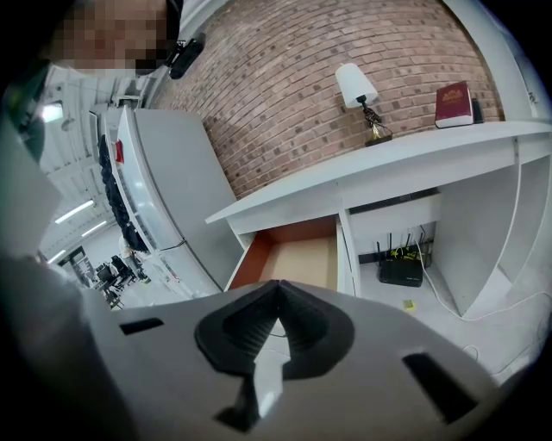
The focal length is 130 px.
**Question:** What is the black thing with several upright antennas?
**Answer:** It looks like a wireless router.

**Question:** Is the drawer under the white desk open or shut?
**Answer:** The drawer is open.

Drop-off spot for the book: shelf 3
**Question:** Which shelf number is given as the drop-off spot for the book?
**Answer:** The book's drop-off spot is shelf 3.

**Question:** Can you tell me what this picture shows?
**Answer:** A fisheye view past a gripper shows a white desk with a lamp and a dark red book on top, standing against a brick wall beside a tall pale cabinet or fridge, with part of a room visible on the left.

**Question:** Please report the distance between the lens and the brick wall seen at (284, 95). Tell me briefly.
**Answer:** Roughly 57.6 centimeters from the viewpoint.

